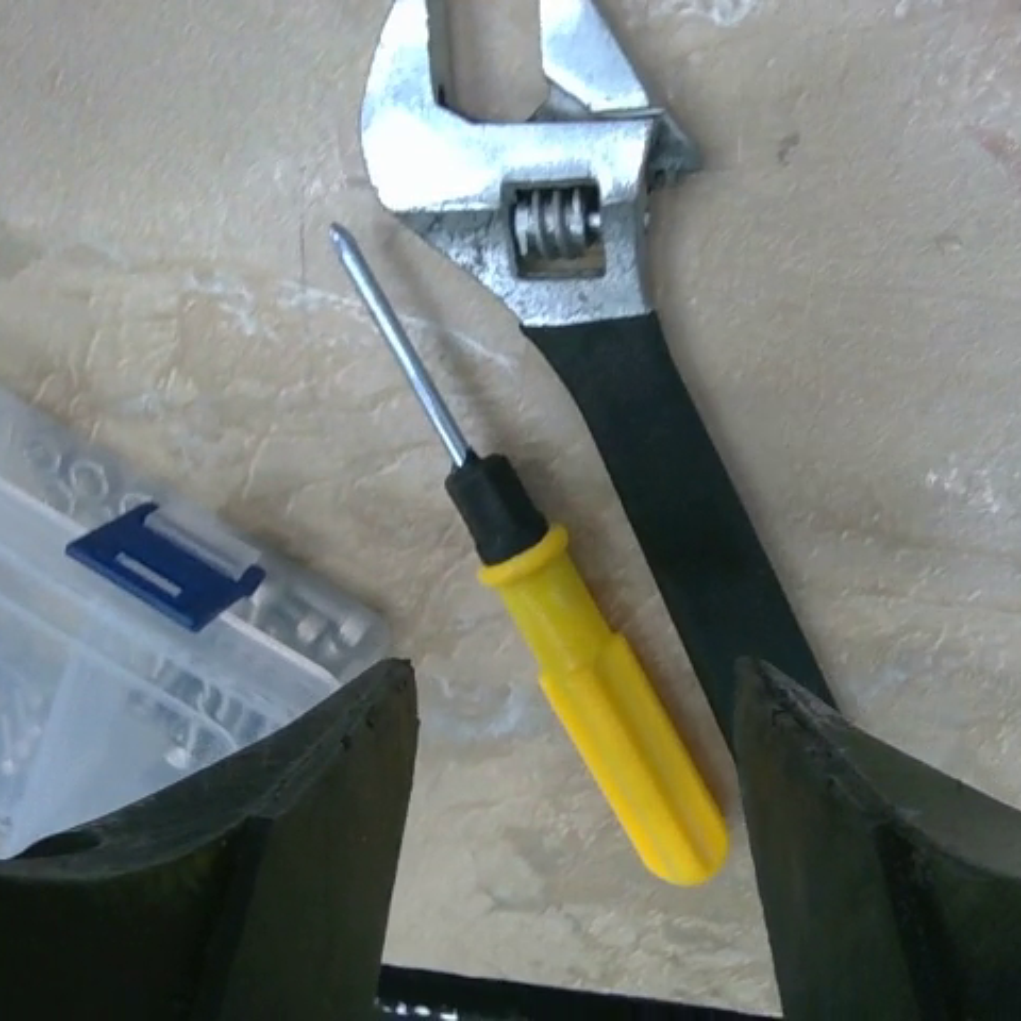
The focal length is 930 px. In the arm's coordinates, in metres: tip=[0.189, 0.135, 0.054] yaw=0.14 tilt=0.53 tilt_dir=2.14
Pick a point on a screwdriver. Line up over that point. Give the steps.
Screwdriver: pixel (590, 671)
Going straight down, the gripper lands at: (614, 604)
Offset right in the picture ≈ -0.004 m
Offset up in the picture ≈ -0.011 m
Picture right, in the arm's axes = (cos(yaw), sin(yaw)) = (cos(0.14), sin(0.14)) = (0.990, 0.140)
Picture up, in the arm's axes = (-sin(yaw), cos(yaw)) = (-0.140, 0.990)
Move = offset right × picture right + offset up × picture up = -0.004 × (0.990, 0.140) + (-0.011) × (-0.140, 0.990) = (-0.002, -0.011) m
Goal = tip + move = (0.189, 0.135) + (-0.002, -0.011) = (0.187, 0.124) m
Length of the move = √((-0.002)² + (-0.011)²) = 0.011 m
Already lined up (within 0.02 m)? 0.011 < 0.02, so yes
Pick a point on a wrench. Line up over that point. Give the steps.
Wrench: pixel (520, 196)
Going straight down, the gripper lands at: (614, 604)
Offset right in the picture ≈ -0.016 m
Offset up in the picture ≈ 0.074 m
Picture right, in the arm's axes = (cos(yaw), sin(yaw)) = (cos(0.14), sin(0.14)) = (0.990, 0.140)
Picture up, in the arm's axes = (-sin(yaw), cos(yaw)) = (-0.140, 0.990)
Move = offset right × picture right + offset up × picture up = -0.016 × (0.990, 0.140) + 0.074 × (-0.140, 0.990) = (-0.026, 0.071) m
Goal = tip + move = (0.189, 0.135) + (-0.026, 0.071) = (0.163, 0.206) m
Length of the move = √((-0.026)² + 0.071²) = 0.076 m
Already lined up (within 0.02 m)? 0.076 ≥ 0.02, so no
